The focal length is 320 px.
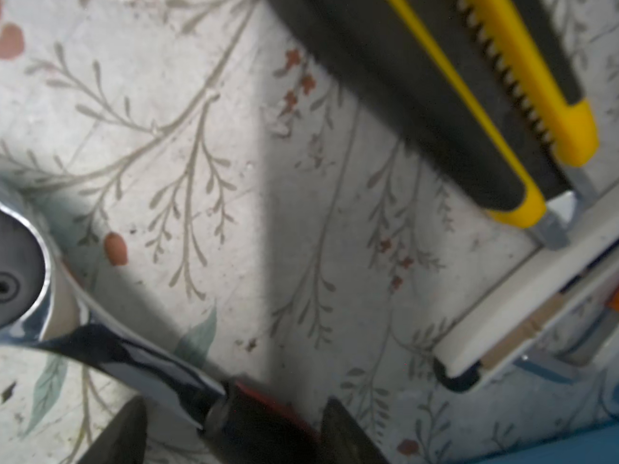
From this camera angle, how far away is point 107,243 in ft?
0.23

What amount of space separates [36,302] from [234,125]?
2.16 inches

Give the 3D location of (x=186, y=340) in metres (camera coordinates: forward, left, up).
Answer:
(0.085, 0.035, -0.029)

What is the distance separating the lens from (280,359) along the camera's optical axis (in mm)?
99

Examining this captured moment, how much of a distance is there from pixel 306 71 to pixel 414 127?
28 mm

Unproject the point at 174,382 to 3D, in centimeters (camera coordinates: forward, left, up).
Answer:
(7.9, 3.6, -3.8)

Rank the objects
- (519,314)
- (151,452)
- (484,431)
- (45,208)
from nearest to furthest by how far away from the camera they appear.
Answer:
(45,208), (151,452), (519,314), (484,431)

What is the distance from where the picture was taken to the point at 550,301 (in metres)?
0.12

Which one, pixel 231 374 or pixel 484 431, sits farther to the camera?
pixel 484 431

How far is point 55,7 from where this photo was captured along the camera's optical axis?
0.173ft

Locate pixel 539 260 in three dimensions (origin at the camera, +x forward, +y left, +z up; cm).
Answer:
(11.9, -6.9, -0.8)

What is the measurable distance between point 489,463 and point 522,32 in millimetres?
149

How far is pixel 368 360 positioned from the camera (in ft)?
0.37

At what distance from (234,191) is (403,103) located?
42mm

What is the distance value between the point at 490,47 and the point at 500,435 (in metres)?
0.14

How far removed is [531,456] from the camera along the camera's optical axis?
6.14 inches

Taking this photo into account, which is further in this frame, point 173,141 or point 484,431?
point 484,431

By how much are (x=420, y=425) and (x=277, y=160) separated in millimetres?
113

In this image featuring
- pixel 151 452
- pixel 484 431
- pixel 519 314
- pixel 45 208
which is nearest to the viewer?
pixel 45 208

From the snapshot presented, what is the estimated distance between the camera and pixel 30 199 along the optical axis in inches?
2.32

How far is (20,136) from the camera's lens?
55mm

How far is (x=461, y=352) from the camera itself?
0.376 feet

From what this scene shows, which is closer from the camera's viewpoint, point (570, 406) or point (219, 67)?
point (219, 67)
